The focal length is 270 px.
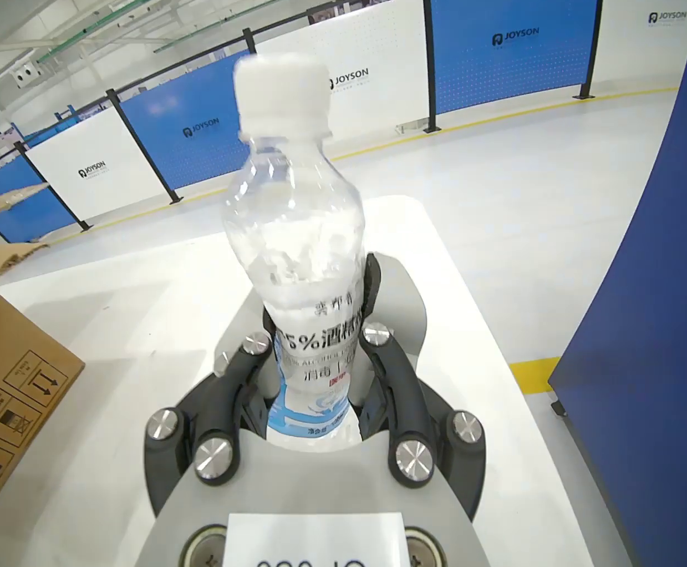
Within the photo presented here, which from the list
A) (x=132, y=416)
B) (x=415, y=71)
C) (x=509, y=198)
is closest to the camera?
(x=132, y=416)

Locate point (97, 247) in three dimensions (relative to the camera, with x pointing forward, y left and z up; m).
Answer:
(2.428, 2.433, 0.351)

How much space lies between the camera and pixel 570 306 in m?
0.913

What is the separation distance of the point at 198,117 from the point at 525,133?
2.918m

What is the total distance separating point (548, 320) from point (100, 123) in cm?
384.4

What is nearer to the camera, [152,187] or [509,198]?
[509,198]

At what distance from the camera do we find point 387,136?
8.807ft

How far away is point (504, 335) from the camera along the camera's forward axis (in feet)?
2.924

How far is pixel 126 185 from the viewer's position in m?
2.773

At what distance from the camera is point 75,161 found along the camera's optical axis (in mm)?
2552

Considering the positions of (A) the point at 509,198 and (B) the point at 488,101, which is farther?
(B) the point at 488,101

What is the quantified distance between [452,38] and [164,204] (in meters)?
3.310

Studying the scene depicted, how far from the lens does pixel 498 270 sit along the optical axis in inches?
43.86

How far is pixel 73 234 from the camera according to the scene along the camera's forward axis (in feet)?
9.807

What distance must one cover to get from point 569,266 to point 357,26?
7.926 feet

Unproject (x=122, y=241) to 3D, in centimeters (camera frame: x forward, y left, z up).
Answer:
(237.2, 211.6, 39.6)

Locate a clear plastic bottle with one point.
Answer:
(298, 237)

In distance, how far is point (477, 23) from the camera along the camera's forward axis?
208.1cm
